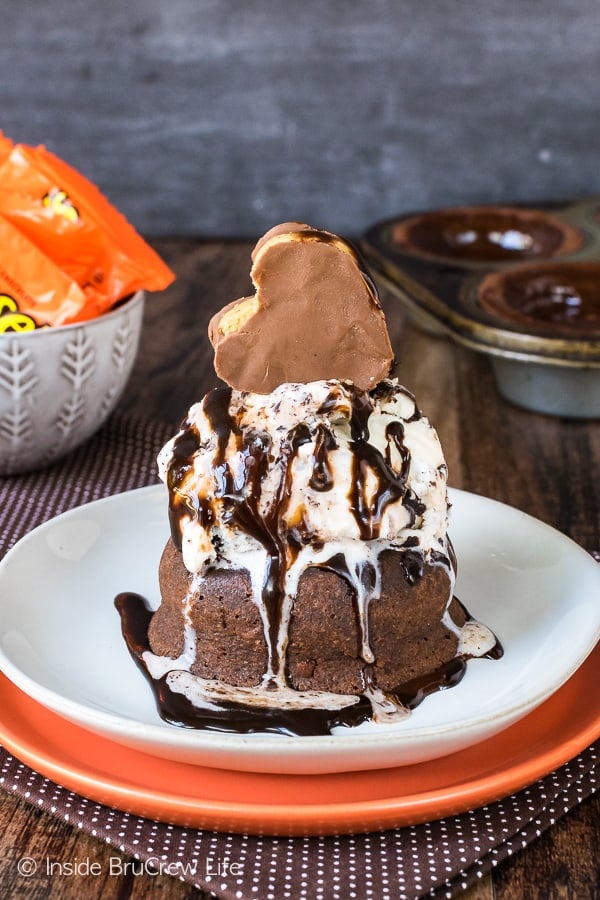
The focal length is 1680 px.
### Which has the larger distance to the camera, the reese's peanut butter heart located at [303, 316] or pixel [471, 519]?
[a] pixel [471, 519] [b] the reese's peanut butter heart located at [303, 316]
[a] pixel [471, 519]

### How far away does the scoop of vanilla ice cream sit from the point where this was shot?
[a] 410 mm [b] 732 mm
[a] 410 mm

### Give me the depth of the chocolate cake base.
[a] 417 mm [b] 192 mm
[a] 417 mm

